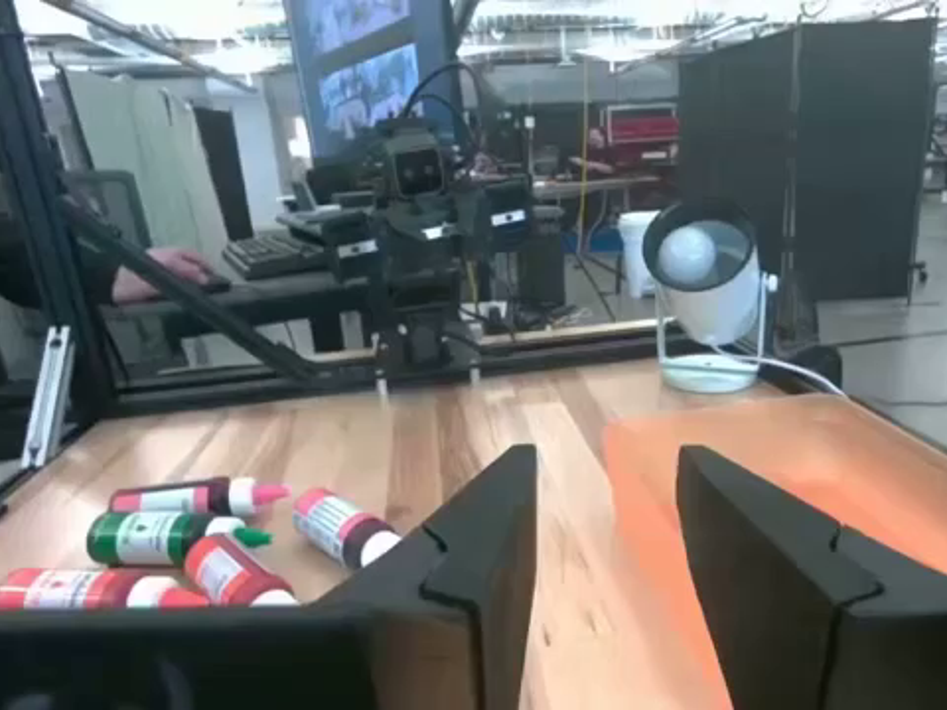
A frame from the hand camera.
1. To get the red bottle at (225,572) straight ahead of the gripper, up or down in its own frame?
Down.
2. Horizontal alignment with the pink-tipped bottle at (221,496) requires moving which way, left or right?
Left.
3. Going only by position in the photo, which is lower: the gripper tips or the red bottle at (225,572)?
The red bottle at (225,572).
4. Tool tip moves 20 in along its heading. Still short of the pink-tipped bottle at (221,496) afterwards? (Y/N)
N.
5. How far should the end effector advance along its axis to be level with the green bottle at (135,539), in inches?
Approximately 9.7 in.
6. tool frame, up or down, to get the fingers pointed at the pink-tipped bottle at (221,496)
Down.
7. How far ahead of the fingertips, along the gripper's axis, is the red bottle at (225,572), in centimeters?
Approximately 19.9 cm.
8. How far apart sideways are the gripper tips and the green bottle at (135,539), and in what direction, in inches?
Left: 10.9 in.
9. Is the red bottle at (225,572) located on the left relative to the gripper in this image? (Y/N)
Y.
